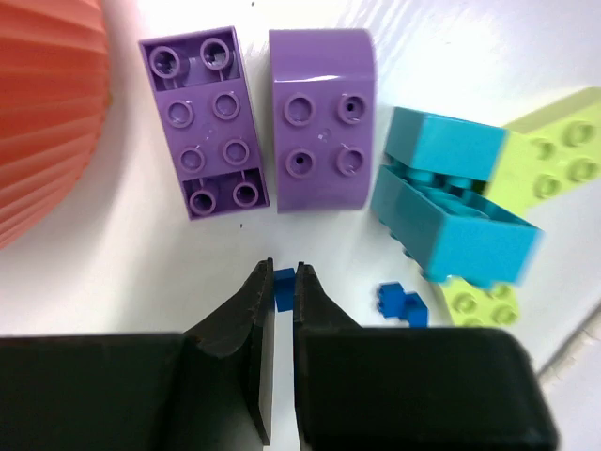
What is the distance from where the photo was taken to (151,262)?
0.541 feet

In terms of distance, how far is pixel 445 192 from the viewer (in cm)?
14.1

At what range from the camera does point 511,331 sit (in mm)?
203

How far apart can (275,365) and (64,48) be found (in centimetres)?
16.3

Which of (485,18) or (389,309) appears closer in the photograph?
(485,18)

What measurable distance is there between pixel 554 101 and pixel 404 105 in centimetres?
6.7

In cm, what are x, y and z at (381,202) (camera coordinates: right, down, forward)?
(3.2, -1.0, 15.2)

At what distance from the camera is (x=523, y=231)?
107mm

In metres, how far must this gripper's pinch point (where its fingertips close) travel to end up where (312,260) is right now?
0.026

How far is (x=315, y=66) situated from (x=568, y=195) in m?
0.144

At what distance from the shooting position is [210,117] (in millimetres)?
127

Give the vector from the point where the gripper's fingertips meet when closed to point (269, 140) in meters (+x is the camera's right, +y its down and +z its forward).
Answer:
(-0.008, -0.053, 0.000)

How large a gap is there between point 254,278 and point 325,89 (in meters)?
0.064

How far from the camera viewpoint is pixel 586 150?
146 millimetres

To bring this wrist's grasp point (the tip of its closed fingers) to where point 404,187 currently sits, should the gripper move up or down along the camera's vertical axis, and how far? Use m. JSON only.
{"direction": "up", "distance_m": 0.032}

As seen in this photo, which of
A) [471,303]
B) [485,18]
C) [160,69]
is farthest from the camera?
[471,303]

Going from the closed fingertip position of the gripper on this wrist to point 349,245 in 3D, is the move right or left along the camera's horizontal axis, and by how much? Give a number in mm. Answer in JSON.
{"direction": "right", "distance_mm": 28}

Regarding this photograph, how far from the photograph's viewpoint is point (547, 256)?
0.186 m

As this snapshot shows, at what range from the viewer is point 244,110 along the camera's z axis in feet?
0.417

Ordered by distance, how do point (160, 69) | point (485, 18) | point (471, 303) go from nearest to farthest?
point (160, 69) → point (485, 18) → point (471, 303)

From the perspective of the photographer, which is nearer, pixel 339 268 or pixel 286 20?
pixel 286 20

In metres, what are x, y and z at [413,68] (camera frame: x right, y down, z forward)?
(0.044, -0.063, 0.145)

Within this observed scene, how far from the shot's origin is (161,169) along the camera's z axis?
0.150 meters

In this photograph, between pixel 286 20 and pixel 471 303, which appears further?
pixel 471 303

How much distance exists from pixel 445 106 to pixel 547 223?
0.082 metres

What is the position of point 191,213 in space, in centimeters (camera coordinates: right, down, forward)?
(-4.3, -0.5, 13.9)

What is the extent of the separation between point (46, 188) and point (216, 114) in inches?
2.15
